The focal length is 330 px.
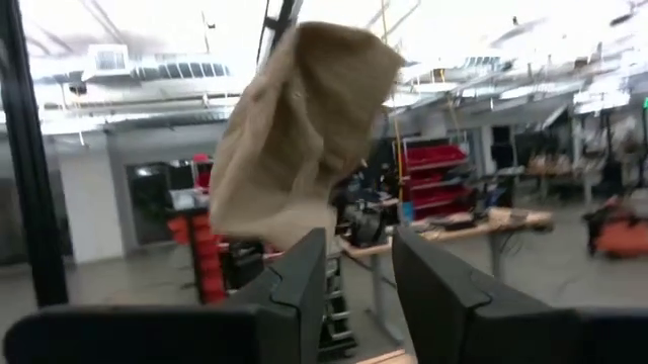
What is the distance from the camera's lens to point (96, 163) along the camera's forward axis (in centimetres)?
522.4

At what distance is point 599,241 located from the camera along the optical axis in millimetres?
3714

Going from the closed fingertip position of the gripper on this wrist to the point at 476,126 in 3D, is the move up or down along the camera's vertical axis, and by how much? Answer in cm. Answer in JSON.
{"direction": "up", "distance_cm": 102.0}

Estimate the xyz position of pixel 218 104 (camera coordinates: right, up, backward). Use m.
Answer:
(-1.617, 1.208, -4.919)

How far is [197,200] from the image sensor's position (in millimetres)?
2792

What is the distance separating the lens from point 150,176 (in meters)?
5.279

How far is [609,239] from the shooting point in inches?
143.78

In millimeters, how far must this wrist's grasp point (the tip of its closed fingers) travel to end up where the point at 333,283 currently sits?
2476

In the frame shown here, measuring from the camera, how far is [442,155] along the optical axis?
5.720 metres

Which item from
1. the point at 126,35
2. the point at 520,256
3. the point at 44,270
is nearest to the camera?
the point at 44,270

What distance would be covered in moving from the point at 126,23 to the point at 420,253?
13.822ft

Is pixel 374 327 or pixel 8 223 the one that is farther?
pixel 8 223

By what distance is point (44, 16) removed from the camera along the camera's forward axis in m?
3.107

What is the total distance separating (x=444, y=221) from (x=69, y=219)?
18.762ft

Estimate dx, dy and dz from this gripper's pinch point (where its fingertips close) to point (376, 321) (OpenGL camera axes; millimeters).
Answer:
(443, -1197, -2778)

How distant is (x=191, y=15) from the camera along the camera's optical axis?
11.094 ft

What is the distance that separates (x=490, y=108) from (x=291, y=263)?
20.883ft

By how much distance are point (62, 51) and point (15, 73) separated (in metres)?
4.023

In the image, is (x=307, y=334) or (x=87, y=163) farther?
(x=87, y=163)

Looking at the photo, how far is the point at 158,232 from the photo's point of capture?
538.3cm

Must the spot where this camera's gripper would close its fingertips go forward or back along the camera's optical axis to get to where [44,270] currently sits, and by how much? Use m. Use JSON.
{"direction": "forward", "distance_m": 0.459}

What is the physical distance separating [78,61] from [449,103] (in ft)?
17.543

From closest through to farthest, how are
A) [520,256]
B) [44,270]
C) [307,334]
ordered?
[307,334] < [44,270] < [520,256]

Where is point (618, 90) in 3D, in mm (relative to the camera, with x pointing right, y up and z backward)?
(4327, 1390, -4761)

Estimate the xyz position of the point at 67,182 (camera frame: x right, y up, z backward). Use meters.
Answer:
(-4.147, 0.031, -5.185)

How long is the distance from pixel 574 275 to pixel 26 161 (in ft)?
13.845

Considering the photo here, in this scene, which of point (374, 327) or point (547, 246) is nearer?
point (374, 327)
